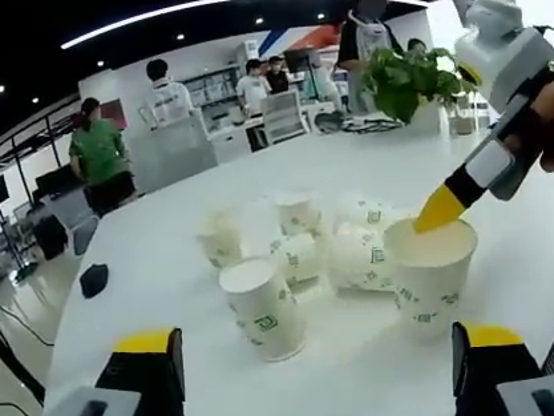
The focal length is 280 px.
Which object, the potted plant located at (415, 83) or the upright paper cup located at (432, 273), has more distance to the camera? The potted plant.
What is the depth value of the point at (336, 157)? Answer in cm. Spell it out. Eighty centimetres.
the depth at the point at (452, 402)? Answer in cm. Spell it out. Fourteen centimetres.
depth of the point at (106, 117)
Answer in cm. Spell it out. Two hundred fifty-five centimetres.
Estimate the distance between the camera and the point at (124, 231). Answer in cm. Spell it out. Seventy-four centimetres.
